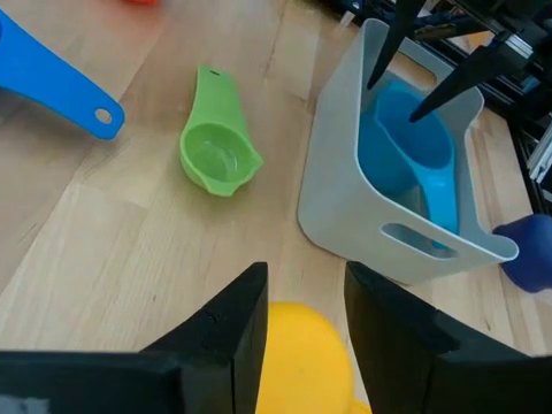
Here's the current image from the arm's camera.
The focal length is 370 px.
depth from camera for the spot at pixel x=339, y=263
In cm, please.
28.3

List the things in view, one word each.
Scoops, bin, table, gripper

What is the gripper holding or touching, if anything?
The near gripper doesn't appear to be holding anything.

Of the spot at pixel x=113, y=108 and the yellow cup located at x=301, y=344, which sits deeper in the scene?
spot at pixel x=113, y=108

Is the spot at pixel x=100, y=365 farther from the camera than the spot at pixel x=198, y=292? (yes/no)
no

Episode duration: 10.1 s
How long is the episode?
The episode lasts 10.1 s.

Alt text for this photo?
Colorful plastic scoops and a pale bin on a wooden table, with black gripper fingers in view.

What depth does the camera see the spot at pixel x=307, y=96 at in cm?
36.4

